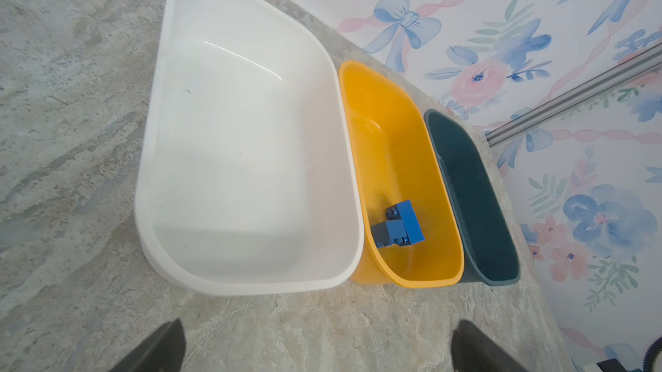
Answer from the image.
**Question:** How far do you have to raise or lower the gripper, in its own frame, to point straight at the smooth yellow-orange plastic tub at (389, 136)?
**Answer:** down 0.053 m

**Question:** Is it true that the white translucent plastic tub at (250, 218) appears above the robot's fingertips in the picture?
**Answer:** yes

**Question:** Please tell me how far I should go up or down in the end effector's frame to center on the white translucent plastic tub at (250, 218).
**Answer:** down 0.051 m

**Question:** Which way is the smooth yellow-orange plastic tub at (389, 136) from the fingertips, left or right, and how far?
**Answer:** right 0.114 m

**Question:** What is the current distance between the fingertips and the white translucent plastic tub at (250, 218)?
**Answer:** 0.159 m

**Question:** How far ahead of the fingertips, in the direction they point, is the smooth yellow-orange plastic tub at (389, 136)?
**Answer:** 0.342 m

